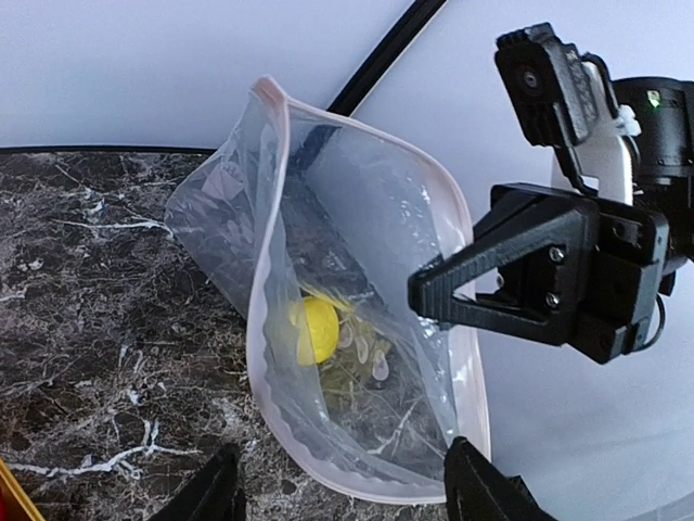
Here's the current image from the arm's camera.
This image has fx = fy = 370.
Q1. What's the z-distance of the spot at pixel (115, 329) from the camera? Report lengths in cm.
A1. approximately 30.7 cm

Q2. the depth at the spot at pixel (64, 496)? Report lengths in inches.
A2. approximately 7.6 in

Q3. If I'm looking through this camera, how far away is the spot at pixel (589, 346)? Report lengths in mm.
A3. approximately 137 mm

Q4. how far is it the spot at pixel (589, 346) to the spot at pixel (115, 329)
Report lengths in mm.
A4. approximately 367 mm

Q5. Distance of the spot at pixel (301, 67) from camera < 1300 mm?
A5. yes

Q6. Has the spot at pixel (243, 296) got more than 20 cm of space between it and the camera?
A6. yes

